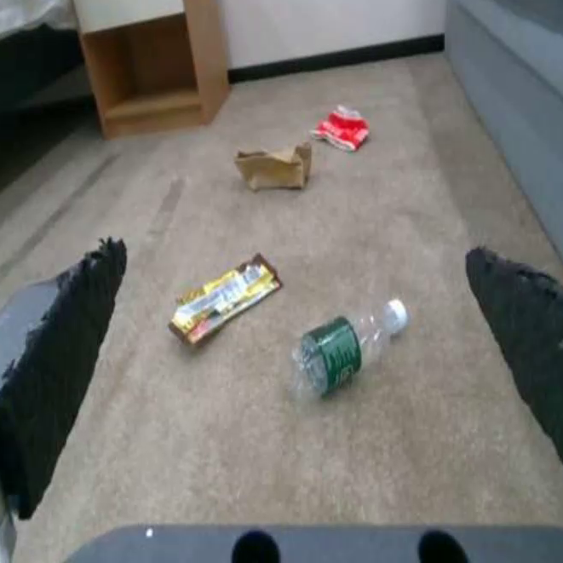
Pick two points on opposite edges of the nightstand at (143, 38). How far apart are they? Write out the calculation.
Physical size ≈ 48.7 cm
Edges: (83, 49), (219, 25)
Size in pixels = √((219 - 83)² + (49 - 25)²) = 138 px
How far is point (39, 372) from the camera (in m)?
0.077
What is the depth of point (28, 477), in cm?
7.2
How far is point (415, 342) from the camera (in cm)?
57.5
